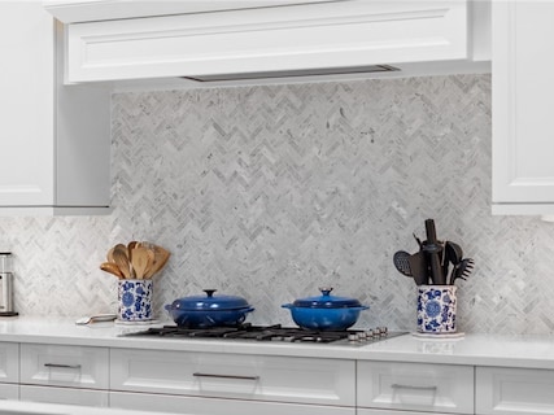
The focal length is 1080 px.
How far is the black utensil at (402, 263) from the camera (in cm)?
369.7
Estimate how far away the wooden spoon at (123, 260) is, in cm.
415.6
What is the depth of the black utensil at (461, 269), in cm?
363.7
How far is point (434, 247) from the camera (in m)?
3.611
